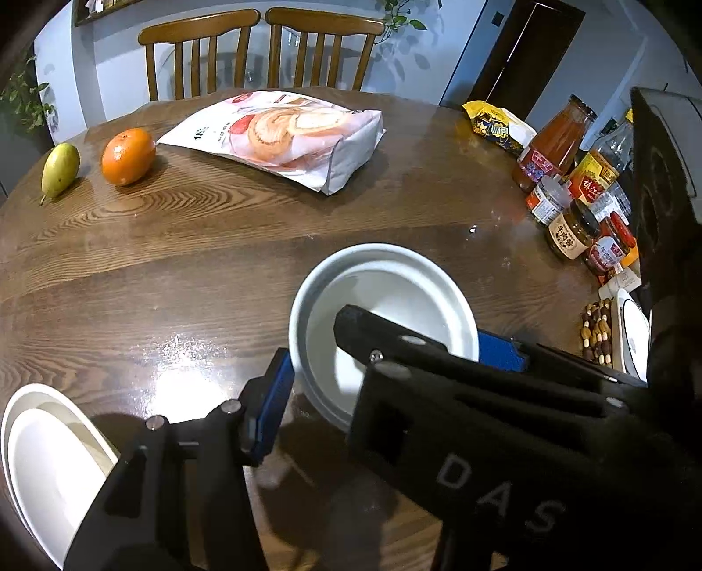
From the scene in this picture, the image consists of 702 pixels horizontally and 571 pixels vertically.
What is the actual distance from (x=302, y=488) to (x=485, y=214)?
1.002 ft

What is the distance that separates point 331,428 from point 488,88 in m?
3.68

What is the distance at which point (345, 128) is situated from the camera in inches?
7.16

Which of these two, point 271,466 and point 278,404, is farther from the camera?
point 271,466

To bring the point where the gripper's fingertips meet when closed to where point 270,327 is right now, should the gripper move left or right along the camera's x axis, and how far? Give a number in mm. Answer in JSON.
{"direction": "left", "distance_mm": 50}

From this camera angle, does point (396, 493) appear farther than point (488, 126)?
No

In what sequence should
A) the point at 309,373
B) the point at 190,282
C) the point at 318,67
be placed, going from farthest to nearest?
the point at 318,67
the point at 190,282
the point at 309,373

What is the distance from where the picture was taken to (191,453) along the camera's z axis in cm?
6.4

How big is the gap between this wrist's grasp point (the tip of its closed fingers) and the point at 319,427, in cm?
4.8

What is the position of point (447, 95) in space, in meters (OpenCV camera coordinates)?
(1.134, -2.260, 2.447)

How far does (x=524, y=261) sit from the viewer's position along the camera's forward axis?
249 mm

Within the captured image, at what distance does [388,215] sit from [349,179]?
5.4cm

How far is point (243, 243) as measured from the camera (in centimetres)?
18.2

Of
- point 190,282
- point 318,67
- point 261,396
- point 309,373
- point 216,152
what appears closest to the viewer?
point 261,396

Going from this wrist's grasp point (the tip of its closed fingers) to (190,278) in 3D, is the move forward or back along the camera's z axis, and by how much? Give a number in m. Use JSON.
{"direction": "forward", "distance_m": 0.029}

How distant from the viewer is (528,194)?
33.1 cm

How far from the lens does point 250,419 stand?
2.81 inches

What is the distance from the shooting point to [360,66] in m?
0.77

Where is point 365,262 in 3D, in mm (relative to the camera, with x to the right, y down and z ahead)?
(6, -11, 123)

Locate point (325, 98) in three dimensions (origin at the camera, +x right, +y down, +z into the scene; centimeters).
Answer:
(-4.0, -28.7, 33.6)

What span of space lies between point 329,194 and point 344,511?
0.23m

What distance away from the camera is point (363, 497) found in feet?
0.39

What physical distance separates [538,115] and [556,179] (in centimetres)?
267.5

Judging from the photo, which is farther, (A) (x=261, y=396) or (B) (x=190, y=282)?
(B) (x=190, y=282)

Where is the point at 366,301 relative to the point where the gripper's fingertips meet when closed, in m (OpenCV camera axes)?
(0.007, -0.027, 0.000)

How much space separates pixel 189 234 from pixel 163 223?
0.03 m

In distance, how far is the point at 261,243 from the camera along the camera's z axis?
0.19m
